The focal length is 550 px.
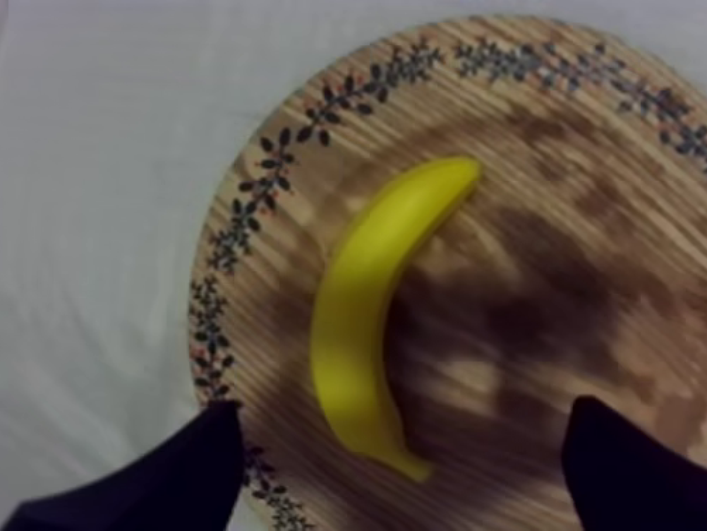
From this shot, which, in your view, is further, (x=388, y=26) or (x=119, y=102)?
(x=119, y=102)

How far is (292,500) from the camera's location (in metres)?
0.320

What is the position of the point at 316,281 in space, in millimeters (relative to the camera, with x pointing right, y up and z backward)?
(-20, -9, -298)

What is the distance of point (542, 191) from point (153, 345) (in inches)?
10.15

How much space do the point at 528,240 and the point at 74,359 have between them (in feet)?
1.068

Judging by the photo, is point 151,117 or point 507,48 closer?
point 507,48

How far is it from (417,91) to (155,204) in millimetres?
180

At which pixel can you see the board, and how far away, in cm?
(594, 242), 25.6 cm

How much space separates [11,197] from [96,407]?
0.178 m

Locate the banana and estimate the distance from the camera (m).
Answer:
(369, 318), 0.270 m

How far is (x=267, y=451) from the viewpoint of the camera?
32.0cm

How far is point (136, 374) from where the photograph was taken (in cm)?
34.9

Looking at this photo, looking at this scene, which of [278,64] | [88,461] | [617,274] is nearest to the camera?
[617,274]

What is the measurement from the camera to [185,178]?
32.8 cm

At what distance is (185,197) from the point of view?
0.328 metres

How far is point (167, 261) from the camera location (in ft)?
1.100

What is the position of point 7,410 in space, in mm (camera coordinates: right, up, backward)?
(-304, -124, -394)

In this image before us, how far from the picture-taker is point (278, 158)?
0.972 feet

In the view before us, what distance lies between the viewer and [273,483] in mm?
323
